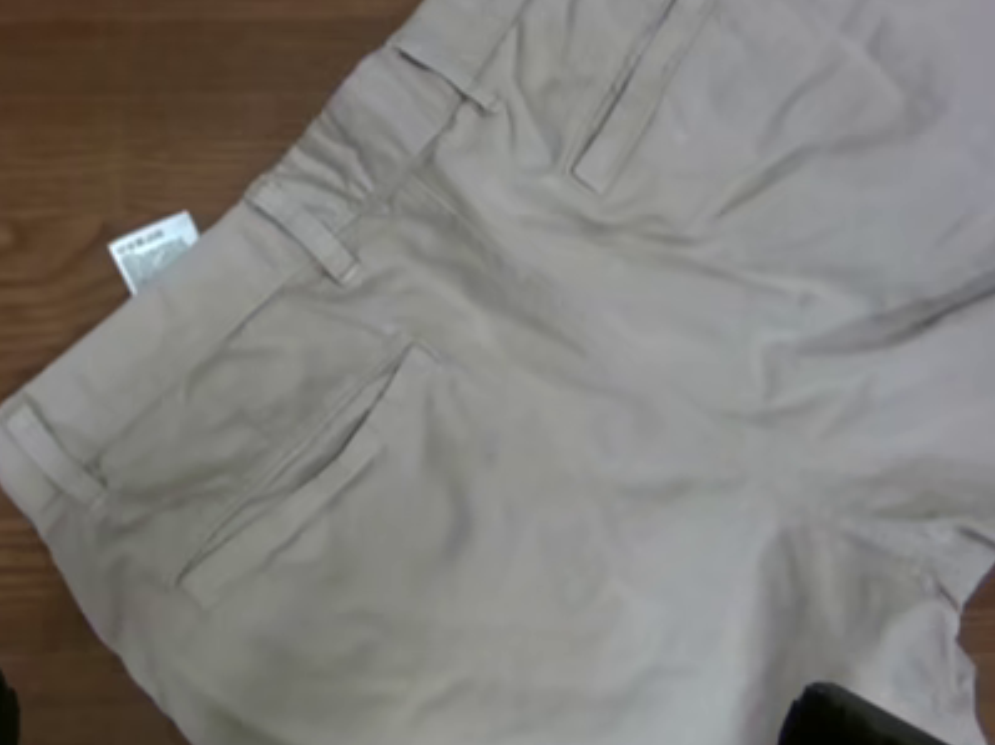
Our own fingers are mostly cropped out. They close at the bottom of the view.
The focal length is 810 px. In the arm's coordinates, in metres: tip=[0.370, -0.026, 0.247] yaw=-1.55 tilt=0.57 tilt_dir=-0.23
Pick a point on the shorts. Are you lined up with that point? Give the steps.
Shorts: at (677, 335)
Going straight down, the gripper lands at: (309, 558)
Offset right in the image ≈ 0.169 m
Offset up in the image ≈ 0.104 m
Image right, in the arm's axes = (cos(yaw), sin(yaw)) = (cos(-1.55), sin(-1.55)) = (0.021, -1.000)
Image up, in the arm's axes = (-sin(yaw), cos(yaw)) = (1.000, 0.021)
Move = offset right × image right + offset up × image up = 0.169 × (0.021, -1.000) + 0.104 × (1.000, 0.021) = (0.108, -0.167) m
Goal = tip + move = (0.370, -0.026) + (0.108, -0.167) = (0.478, -0.193) m
Length of the move = √(0.108² + (-0.167)²) = 0.199 m
Lined up (within 0.02 m)? 0.199 ≥ 0.02, so no
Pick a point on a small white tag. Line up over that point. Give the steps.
Small white tag: at (143, 250)
Going straight down, the gripper lands at: (309, 558)
Offset right in the image ≈ -0.074 m
Offset up in the image ≈ 0.132 m
Image right, in the arm's axes = (cos(yaw), sin(yaw)) = (cos(-1.55), sin(-1.55)) = (0.021, -1.000)
Image up, in the arm's axes = (-sin(yaw), cos(yaw)) = (1.000, 0.021)
Move = offset right × image right + offset up × image up = -0.074 × (0.021, -1.000) + 0.132 × (1.000, 0.021) = (0.130, 0.077) m
Goal = tip + move = (0.370, -0.026) + (0.130, 0.077) = (0.500, 0.051) m
Length of the move = √(0.130² + 0.077²) = 0.151 m
Lined up before the move (within 0.02 m)? 0.151 ≥ 0.02, so no
